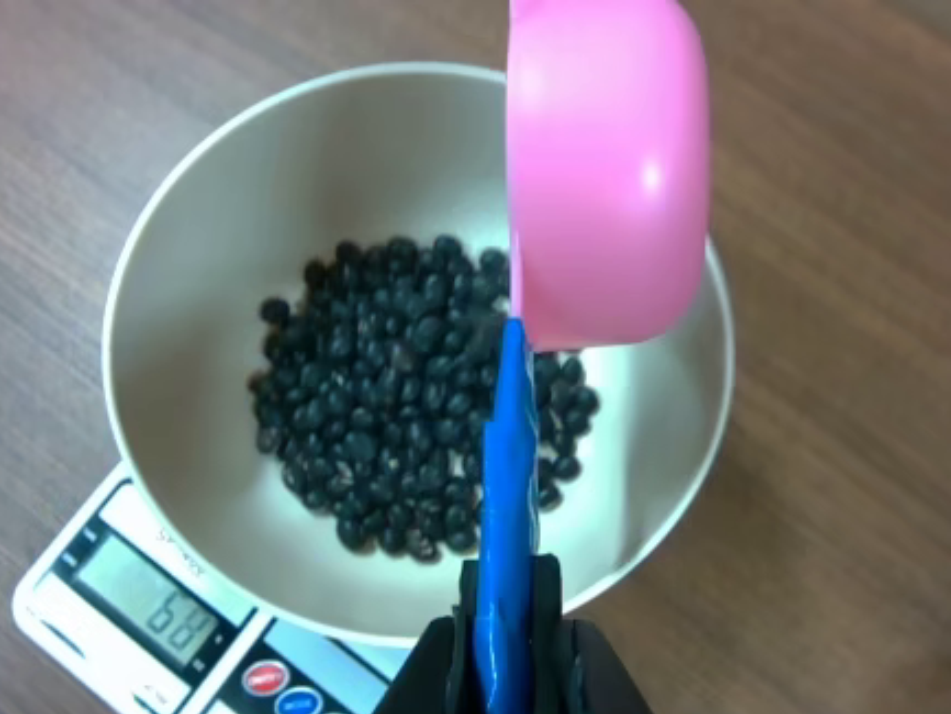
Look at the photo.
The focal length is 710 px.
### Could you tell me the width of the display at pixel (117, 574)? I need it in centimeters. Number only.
2.0

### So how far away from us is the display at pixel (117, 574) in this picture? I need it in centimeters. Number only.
24.5

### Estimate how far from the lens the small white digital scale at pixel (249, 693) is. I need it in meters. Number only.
0.237

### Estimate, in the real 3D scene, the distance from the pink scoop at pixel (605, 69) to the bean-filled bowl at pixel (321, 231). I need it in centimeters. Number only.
15.5

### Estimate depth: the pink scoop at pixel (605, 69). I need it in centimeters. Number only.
11.7

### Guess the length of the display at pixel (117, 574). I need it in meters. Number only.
0.050

